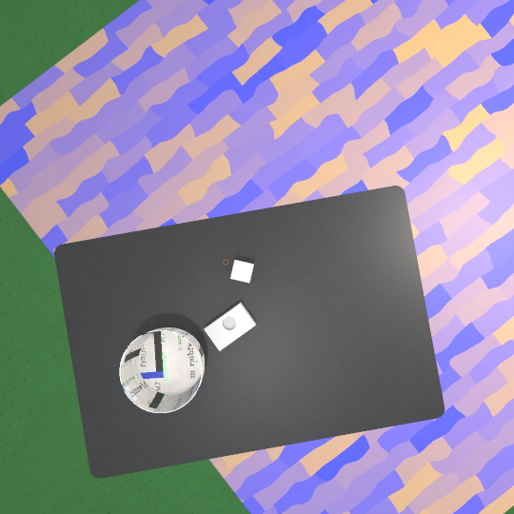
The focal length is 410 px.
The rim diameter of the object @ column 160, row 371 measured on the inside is 122 mm.
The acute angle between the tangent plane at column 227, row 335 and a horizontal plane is 1°.
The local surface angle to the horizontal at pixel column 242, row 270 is 0°.
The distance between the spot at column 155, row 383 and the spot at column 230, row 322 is 160 mm.
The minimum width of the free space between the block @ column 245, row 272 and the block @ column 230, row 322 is 35 mm.
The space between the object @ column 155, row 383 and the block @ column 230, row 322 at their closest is 19 mm.
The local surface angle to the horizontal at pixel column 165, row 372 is 0°.
